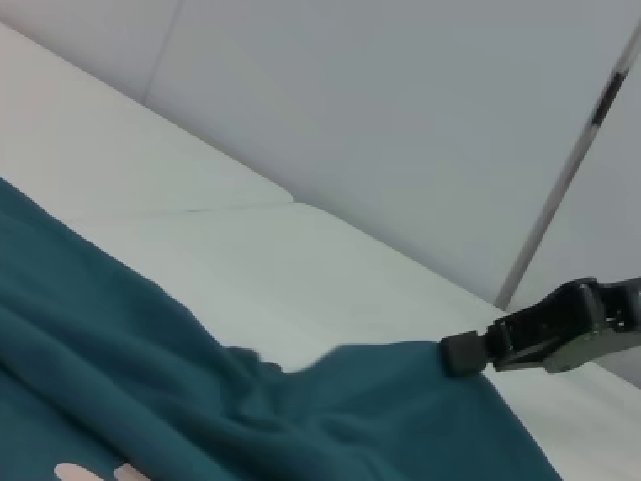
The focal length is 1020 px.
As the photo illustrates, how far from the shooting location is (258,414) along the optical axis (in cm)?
41.7

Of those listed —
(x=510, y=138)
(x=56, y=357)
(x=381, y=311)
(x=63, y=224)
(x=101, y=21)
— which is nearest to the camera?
(x=56, y=357)

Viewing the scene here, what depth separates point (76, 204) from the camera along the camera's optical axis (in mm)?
618

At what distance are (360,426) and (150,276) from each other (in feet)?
0.579

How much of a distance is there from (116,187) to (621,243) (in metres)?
0.367

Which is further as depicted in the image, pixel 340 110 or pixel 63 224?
pixel 340 110

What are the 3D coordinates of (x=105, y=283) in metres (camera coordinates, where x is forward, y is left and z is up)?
(0.507, 0.106, -0.021)

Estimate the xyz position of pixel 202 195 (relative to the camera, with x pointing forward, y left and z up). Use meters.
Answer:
(0.744, 0.086, 0.033)

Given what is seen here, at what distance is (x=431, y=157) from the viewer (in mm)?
815

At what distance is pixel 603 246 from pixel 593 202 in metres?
0.033

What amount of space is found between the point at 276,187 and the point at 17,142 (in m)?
0.242

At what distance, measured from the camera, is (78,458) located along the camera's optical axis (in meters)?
0.373

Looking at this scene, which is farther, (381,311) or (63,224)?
(381,311)

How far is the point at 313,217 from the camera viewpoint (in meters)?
0.815

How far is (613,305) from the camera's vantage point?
0.497m

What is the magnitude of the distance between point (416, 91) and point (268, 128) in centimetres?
14.0

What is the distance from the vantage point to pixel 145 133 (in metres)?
0.838

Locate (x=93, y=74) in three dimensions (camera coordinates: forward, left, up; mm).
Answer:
(958, 212, 155)

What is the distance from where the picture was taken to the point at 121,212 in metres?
0.639

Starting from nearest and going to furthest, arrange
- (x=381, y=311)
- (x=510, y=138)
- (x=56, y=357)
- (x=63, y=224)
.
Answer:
(x=56, y=357) < (x=63, y=224) < (x=381, y=311) < (x=510, y=138)

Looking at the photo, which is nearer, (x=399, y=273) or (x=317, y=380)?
(x=317, y=380)

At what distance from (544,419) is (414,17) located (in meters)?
0.349

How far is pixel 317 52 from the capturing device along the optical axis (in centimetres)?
85.1
